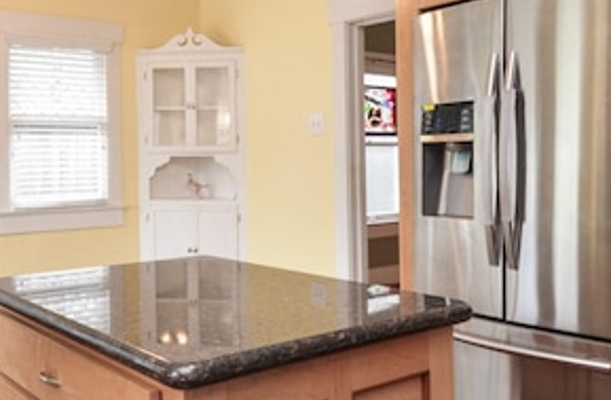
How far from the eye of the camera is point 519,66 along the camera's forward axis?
2250 millimetres

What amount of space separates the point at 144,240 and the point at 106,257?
0.28 metres

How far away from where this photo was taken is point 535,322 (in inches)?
88.9

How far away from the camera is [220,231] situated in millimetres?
4631

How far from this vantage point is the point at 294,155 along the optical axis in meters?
4.25

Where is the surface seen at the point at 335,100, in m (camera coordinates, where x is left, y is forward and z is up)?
(-0.16, 3.96, 0.57)

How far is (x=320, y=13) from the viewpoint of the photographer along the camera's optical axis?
13.2 feet

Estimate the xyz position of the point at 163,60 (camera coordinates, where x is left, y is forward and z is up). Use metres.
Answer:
(0.94, 4.51, 0.93)

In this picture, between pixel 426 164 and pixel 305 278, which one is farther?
pixel 426 164

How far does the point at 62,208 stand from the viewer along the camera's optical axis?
439 centimetres

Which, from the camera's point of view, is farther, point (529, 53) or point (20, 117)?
point (20, 117)

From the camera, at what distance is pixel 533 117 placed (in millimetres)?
2230

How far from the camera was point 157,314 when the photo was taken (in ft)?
4.23

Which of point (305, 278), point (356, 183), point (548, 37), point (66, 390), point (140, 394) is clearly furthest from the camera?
point (356, 183)

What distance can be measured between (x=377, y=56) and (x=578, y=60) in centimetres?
406

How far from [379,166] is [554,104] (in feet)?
14.0

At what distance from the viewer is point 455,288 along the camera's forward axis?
248 cm

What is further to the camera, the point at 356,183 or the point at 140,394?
the point at 356,183

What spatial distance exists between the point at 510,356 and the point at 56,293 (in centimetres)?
149

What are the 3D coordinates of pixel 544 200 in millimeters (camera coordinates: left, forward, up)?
(-723, 2209, 4)

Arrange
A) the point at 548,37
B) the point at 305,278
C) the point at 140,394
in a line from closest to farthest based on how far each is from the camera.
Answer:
the point at 140,394, the point at 305,278, the point at 548,37

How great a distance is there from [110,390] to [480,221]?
1.53 meters

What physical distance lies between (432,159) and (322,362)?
1.49 meters
